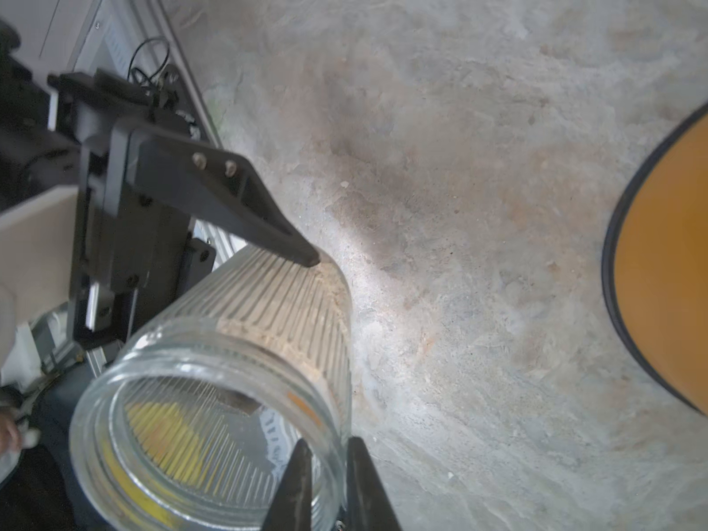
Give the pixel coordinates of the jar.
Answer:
[240,330]

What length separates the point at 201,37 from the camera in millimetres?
407

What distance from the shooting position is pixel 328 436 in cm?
8.7

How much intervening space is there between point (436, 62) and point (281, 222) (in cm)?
23.7

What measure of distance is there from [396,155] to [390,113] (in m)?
0.04

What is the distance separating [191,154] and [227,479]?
0.13 metres

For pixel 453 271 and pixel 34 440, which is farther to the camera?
pixel 34 440

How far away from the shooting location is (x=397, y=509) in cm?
33.9

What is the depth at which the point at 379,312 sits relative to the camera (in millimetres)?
330

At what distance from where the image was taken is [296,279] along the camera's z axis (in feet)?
0.43

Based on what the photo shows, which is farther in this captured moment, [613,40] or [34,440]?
[34,440]

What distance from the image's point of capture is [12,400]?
0.59 meters

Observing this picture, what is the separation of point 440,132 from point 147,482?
30.9 centimetres

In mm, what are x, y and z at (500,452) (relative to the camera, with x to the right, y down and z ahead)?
(138, 166, 289)

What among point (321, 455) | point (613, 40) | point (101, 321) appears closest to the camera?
point (321, 455)

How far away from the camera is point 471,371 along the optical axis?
0.29 m

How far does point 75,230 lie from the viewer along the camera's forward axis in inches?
4.90

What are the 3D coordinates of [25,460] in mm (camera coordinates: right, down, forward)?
(-756, 417, 607)
